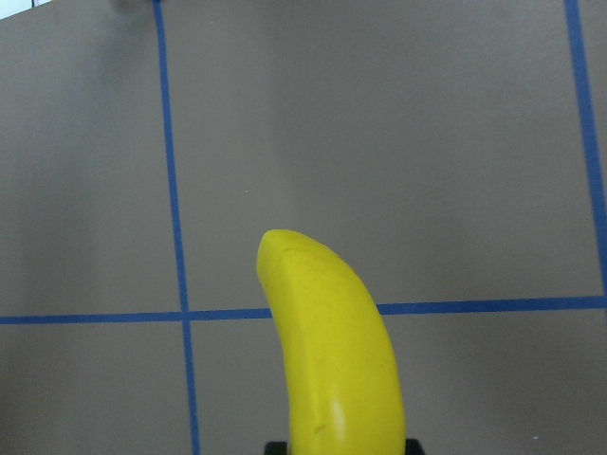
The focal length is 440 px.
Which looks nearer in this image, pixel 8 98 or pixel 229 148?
pixel 229 148

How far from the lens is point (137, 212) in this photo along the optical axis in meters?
0.488

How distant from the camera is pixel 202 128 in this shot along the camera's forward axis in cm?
46.7

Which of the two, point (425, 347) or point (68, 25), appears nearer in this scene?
point (425, 347)

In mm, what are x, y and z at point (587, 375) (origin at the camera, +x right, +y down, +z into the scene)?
(229, 121, 351)

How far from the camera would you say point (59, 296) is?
517mm

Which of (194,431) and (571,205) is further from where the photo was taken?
(194,431)

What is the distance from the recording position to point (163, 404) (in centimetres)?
46.9

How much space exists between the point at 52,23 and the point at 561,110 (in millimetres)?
570

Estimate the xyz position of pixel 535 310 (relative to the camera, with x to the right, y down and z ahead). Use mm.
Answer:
(193, 71, 365)

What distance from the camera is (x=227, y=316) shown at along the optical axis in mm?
449

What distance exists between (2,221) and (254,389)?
38.7 cm

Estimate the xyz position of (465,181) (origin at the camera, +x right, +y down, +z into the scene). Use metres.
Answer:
(0.142, -0.039, 0.385)

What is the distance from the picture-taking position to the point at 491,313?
14.75 inches

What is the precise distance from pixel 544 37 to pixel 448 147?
0.119m

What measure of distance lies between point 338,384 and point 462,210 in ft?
0.981

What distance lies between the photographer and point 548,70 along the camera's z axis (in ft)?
1.208

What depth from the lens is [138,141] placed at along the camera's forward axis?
490 mm

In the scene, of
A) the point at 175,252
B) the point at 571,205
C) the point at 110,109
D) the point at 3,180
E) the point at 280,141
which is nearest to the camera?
the point at 571,205

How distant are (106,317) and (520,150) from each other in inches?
18.02

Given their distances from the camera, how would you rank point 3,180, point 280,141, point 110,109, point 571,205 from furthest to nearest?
point 3,180 > point 110,109 > point 280,141 > point 571,205

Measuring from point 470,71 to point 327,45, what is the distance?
13.7cm

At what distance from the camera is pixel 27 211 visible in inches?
21.11
